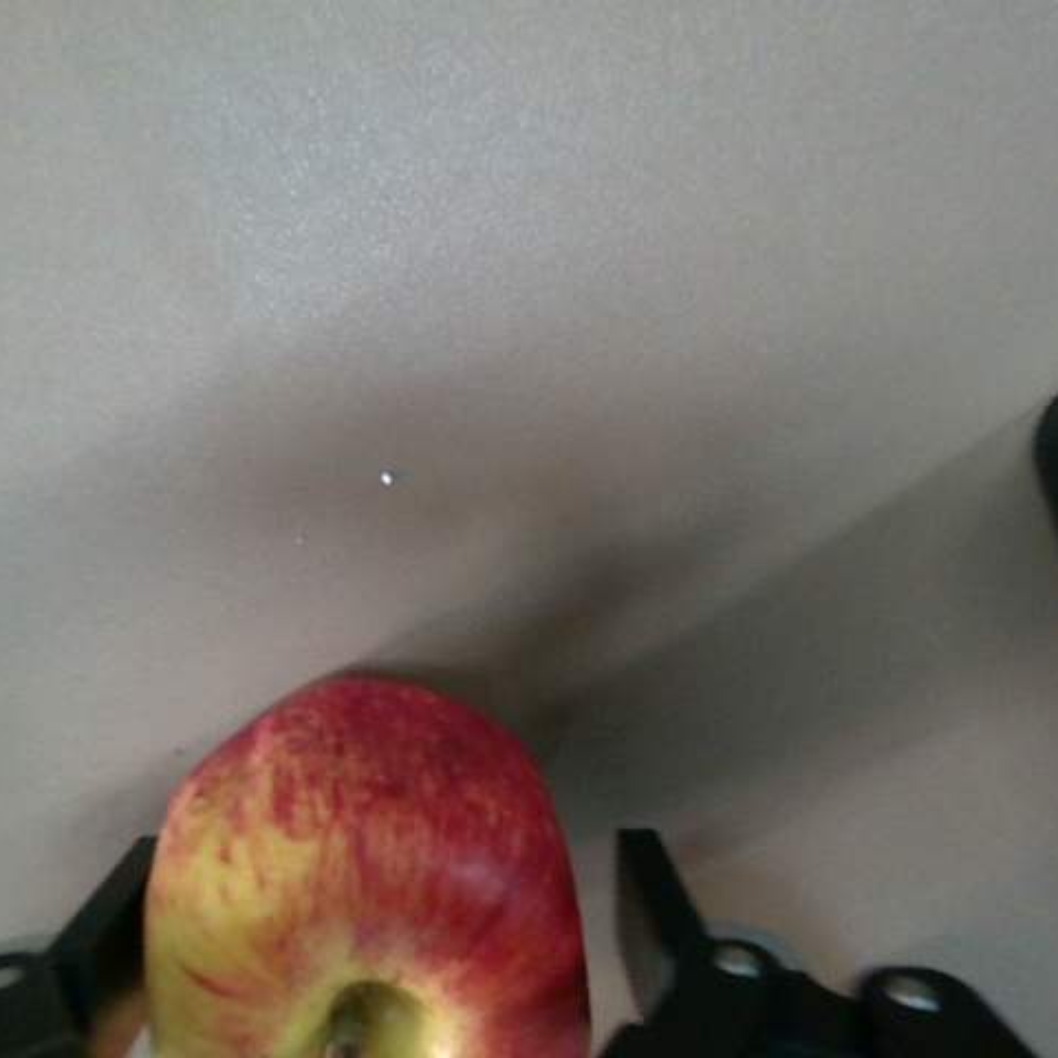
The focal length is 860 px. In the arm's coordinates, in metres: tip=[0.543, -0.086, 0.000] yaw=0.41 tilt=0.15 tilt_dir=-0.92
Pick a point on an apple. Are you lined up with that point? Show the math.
Apple: at (364, 893)
Where the gripper would land: (404, 831)
Gap right in the image ≈ -0.003 m
Gap up in the image ≈ 0.029 m (as if seen from straight overhead; perspective puts the point's pixel below the landing spot)
Image right, in the arm's axes = (cos(yaw), sin(yaw)) = (cos(0.41), sin(0.41)) = (0.917, 0.399)
Image up, in the arm's axes = (-sin(yaw), cos(yaw)) = (-0.399, 0.917)
Move = gap right * image right + gap up * image up = -0.003 * (0.917, 0.399) + 0.029 * (-0.399, 0.917) = (-0.014, 0.025) m
Target = tip + move = (0.543, -0.086) + (-0.014, 0.025) = (0.529, -0.061) m
Distance to move = sqrt((-0.014)^2 + 0.025^2) = 0.029 m
Lined up (within 0.02 m)? 0.029 >= 0.02, so no
